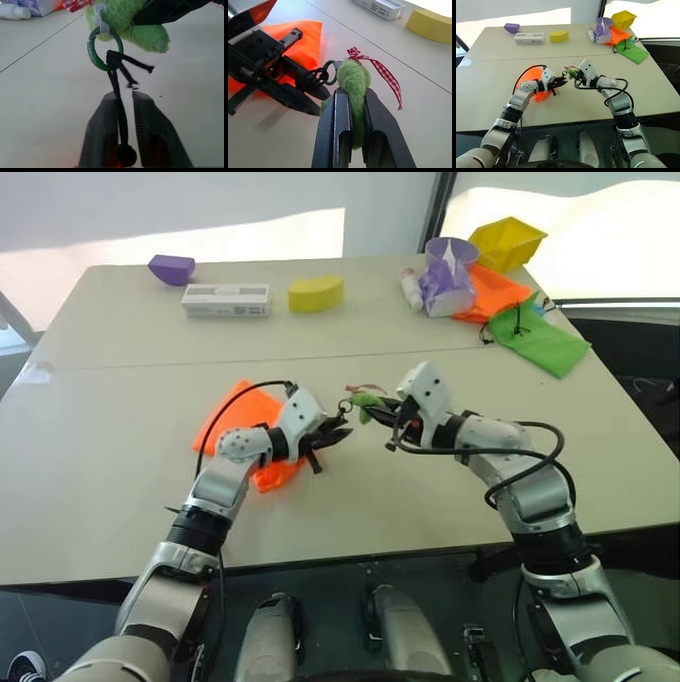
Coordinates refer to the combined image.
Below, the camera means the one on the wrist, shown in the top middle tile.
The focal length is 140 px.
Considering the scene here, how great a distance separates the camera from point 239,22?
0.098m

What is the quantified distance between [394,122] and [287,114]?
146 mm

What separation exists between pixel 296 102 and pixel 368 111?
0.295ft

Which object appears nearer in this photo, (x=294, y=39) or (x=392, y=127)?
(x=392, y=127)

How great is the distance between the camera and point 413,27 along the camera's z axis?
39.2 centimetres

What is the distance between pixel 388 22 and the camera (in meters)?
0.418

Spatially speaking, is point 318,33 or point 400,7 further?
point 400,7

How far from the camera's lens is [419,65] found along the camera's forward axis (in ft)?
0.926

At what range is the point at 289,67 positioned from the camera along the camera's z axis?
15.8cm

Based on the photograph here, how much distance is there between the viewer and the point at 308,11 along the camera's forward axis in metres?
0.390

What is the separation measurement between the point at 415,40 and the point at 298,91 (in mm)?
348

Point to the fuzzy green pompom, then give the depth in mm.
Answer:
(352, 82), 75 mm

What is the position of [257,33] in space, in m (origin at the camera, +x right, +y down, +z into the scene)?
(-0.078, -0.048, 0.131)

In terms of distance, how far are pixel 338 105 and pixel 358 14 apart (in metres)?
0.428

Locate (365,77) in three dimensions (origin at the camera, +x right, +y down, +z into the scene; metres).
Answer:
(0.016, -0.004, 0.083)

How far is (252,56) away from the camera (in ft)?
0.391

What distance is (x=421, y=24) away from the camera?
376mm

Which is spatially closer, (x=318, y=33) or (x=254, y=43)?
(x=254, y=43)
